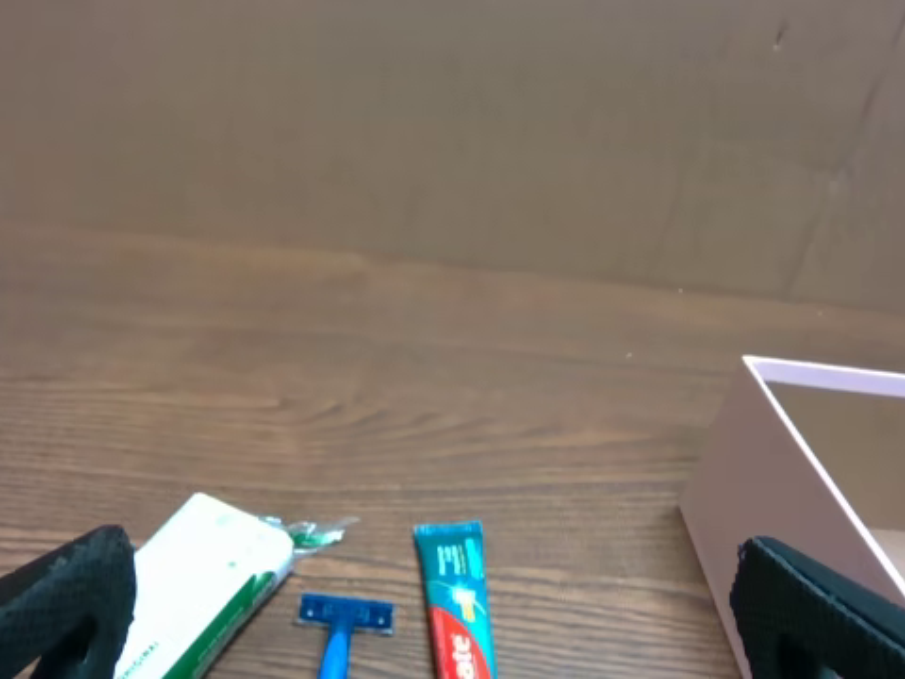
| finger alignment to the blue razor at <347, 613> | Left 39 millimetres / down 147 millimetres. |
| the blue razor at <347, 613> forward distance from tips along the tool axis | 112 millimetres. |
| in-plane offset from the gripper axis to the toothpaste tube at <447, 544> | Right 4 millimetres / down 148 millimetres. |
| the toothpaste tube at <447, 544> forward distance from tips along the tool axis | 154 millimetres. |
